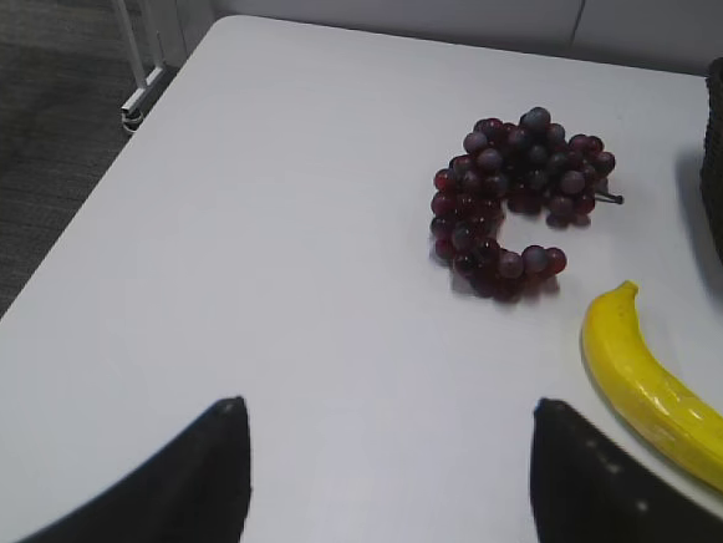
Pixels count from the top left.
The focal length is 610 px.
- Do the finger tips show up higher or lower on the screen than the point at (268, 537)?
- higher
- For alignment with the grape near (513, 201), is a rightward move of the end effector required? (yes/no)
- yes
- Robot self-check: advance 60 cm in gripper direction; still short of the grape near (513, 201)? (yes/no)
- no
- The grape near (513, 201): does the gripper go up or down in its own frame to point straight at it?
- down
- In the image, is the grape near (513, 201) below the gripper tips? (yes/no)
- no
